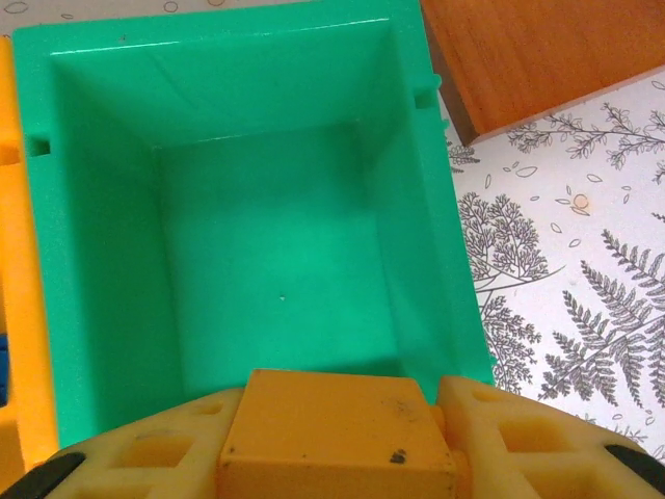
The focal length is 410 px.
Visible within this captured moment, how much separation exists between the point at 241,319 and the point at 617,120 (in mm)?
216

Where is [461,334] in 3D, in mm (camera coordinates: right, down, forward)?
(36, 24, 117)

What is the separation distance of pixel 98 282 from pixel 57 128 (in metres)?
0.046

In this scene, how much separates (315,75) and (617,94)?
16.8 centimetres

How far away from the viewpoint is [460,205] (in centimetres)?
20.1

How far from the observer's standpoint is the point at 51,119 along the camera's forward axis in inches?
4.48

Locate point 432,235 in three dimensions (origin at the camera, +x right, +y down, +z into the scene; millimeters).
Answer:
(28, -4, 119)

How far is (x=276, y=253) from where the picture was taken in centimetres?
19.0

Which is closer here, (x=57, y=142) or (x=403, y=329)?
(x=57, y=142)

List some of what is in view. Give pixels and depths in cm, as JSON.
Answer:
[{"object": "orange lego", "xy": [333, 431], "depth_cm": 6.7}, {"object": "brown board", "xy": [540, 52], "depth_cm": 19.1}]

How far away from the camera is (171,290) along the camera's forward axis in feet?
0.601

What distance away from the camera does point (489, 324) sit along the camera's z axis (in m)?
0.198

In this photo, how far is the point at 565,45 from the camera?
0.191 meters

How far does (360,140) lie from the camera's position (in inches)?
7.61

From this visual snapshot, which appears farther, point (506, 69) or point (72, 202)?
point (506, 69)

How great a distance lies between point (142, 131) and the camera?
0.167 m

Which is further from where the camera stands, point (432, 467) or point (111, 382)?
point (111, 382)

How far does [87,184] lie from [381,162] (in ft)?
0.341
